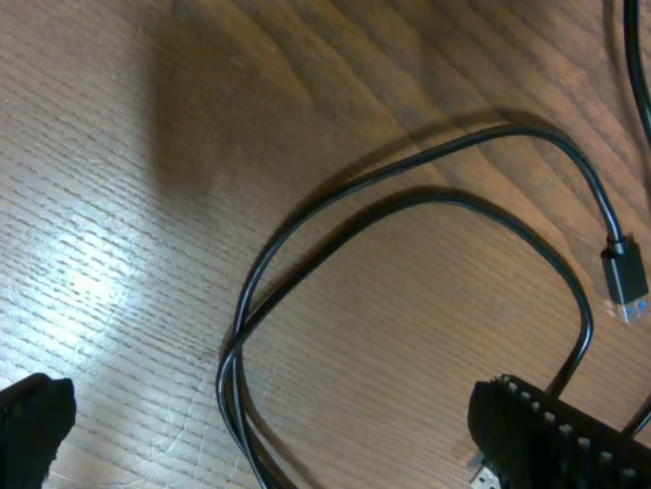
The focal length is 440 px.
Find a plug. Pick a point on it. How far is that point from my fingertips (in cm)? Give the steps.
Where the fingertips would meet: at (269, 401), depth ≈ 9.5 cm
Plug: at (621, 257), depth ≈ 19.9 cm
Ahead = object depth − fingertip depth = 19.9 − 9.5 = 10.4 cm
Right of the fingertips ≈ 16.0 cm
Down from the fingertips ≈ -2.8 cm
Total distance = √(ahead² + right² + down²) = √(10.4² + 16.0² + (-2.8)²) = 19.3 cm
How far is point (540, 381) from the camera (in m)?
0.220
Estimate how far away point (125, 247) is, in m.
0.171
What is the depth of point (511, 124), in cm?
17.7
